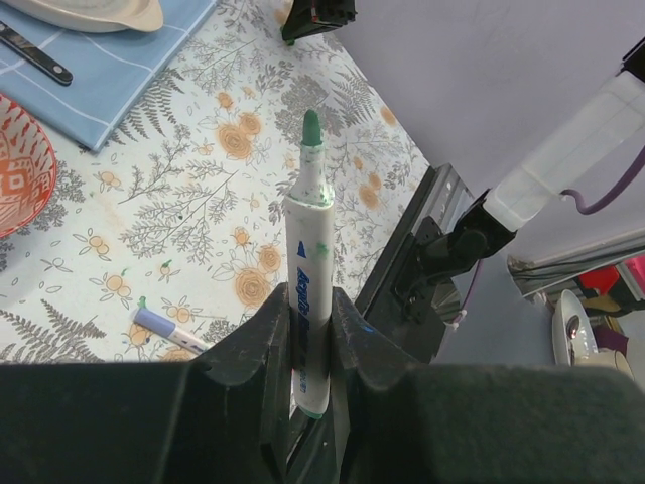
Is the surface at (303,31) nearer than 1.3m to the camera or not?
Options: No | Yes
Yes
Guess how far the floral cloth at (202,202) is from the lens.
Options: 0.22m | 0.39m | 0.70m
0.39m
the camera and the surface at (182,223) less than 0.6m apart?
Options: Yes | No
Yes
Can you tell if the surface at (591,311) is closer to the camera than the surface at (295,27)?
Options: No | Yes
No
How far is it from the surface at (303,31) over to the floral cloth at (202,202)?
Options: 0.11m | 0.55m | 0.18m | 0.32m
0.32m
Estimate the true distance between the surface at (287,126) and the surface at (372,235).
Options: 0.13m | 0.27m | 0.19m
0.19m
